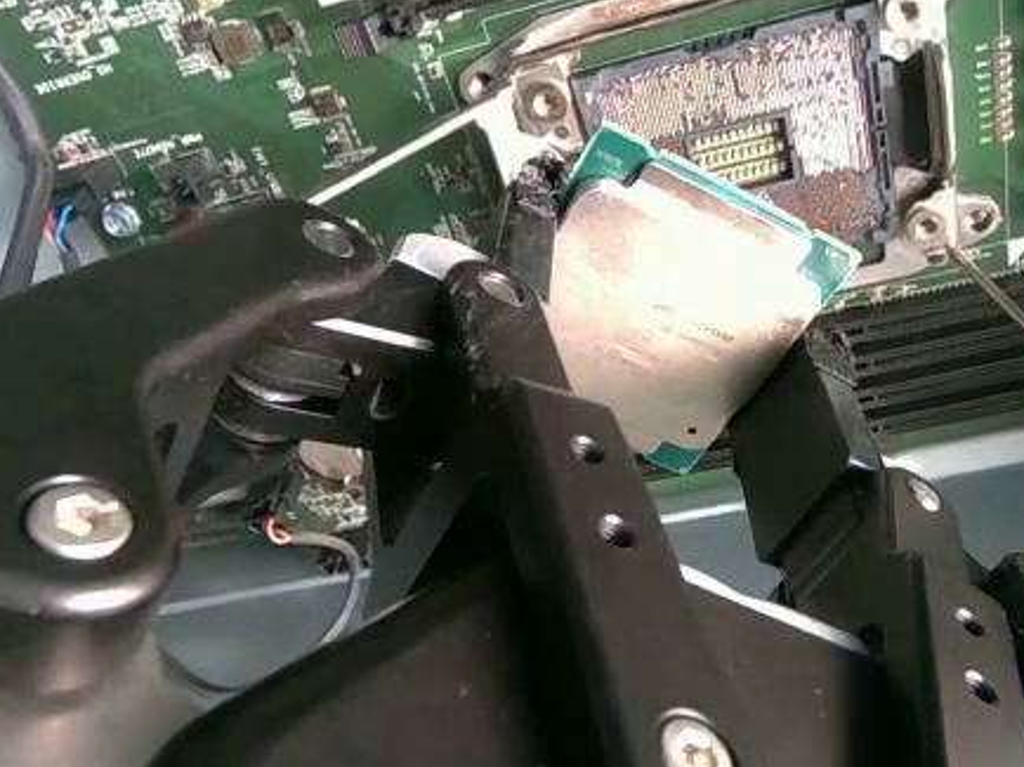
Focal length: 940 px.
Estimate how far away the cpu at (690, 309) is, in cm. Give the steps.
Real span: about 4.3 cm
Edge pixels: (557, 206), (769, 371)
Span in pixels = sqrt((769 - 557)^2 + (371 - 206)^2) = 269 px
Depth = focal length * real span / span in pixels = 940 * 4.3 / 269 = 15.0 cm
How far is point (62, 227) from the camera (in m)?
0.18
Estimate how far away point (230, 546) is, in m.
0.28
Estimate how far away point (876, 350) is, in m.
0.22
